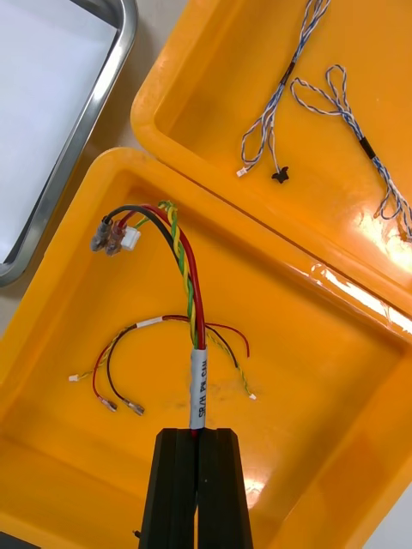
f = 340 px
Prompt: Work out how far point [296, 115] is from the camera's viewpoint.
Response: 28 cm

Prompt: Need depth of point [185, 380] from the camera.
Response: 32 cm

Prompt: Quick one: depth of point [126, 200]?
Response: 29 cm

Prompt: What distance separates point [75, 66] from the camera?
Response: 27 cm

Prompt: How far are point [296, 115] and point [185, 380] from each other?
Response: 25 cm

Prompt: What's nearer the camera in this picture, point [107, 27] or point [354, 326]?
Response: Point [107, 27]

